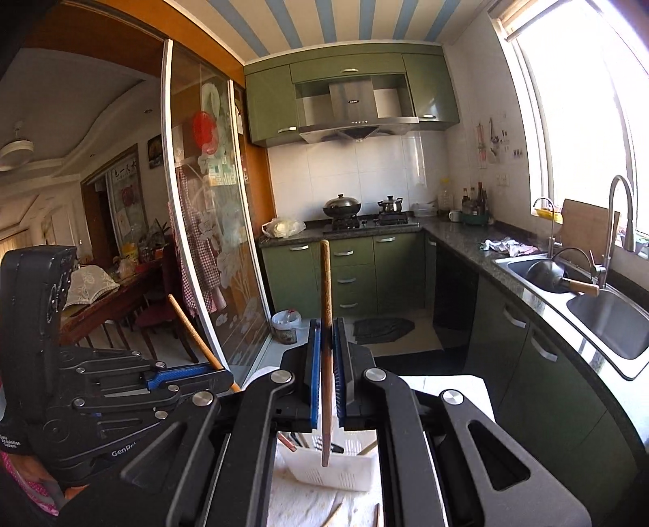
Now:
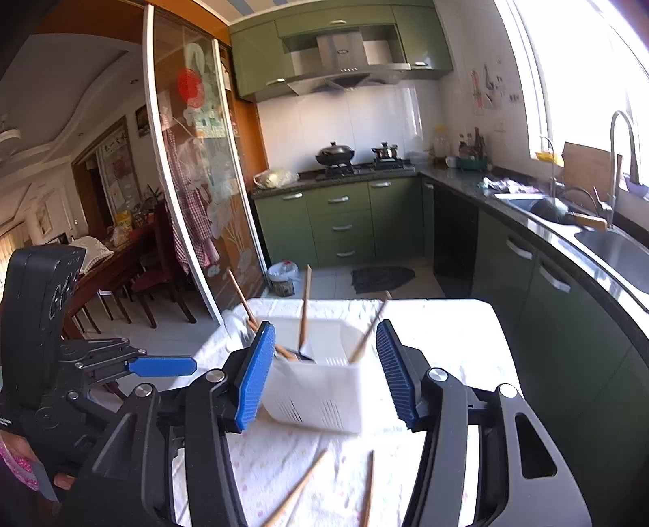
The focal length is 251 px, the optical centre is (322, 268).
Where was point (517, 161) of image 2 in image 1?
[518, 216]
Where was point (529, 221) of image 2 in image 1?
[525, 291]
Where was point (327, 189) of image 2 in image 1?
[333, 242]
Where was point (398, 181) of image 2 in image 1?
[402, 236]
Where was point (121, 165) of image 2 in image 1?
[129, 193]
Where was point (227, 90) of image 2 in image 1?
[240, 134]
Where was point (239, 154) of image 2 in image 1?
[248, 200]
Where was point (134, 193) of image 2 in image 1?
[141, 224]
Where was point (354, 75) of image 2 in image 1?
[364, 127]
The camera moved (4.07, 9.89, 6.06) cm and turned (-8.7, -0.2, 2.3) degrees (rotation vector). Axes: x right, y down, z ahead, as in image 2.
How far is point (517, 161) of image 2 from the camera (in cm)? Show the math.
In image 1: (518, 216)
Lens distortion: too large to triangulate
Depth ≈ 108.8 cm
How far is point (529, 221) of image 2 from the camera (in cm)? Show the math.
In image 1: (525, 291)
Lens distortion: too large to triangulate
Depth ≈ 55.1 cm
